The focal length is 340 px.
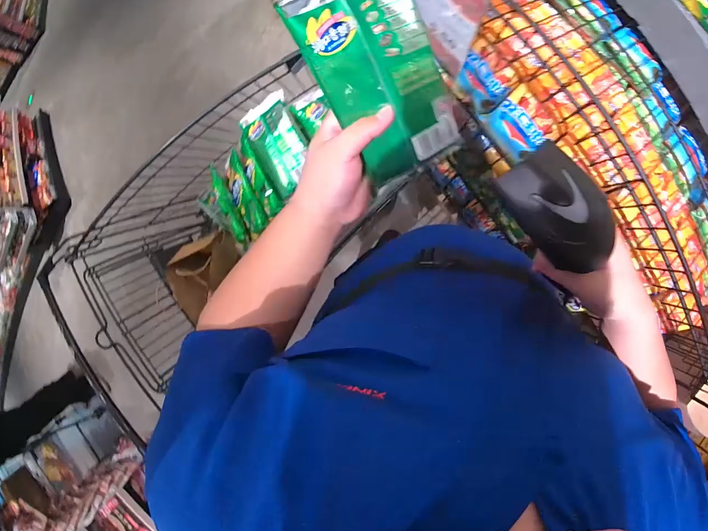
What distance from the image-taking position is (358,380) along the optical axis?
18.9cm

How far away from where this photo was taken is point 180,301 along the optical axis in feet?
2.45

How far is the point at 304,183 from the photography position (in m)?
0.29

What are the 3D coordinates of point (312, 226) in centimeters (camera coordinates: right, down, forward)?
(-3.6, -3.3, 29.4)

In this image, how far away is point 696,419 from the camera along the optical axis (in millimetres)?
309

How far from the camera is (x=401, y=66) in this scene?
241 millimetres

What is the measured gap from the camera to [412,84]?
253mm

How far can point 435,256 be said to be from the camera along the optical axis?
329mm

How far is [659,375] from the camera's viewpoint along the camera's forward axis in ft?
0.77

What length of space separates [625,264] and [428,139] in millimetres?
217

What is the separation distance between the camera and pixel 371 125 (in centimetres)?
25.6

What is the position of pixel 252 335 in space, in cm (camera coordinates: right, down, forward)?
(-8.6, 5.7, 27.3)

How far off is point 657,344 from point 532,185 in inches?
8.96

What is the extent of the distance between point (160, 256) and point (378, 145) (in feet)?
2.32

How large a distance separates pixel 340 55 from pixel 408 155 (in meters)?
0.11

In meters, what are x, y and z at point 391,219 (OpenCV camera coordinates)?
(0.149, -0.182, 1.346)
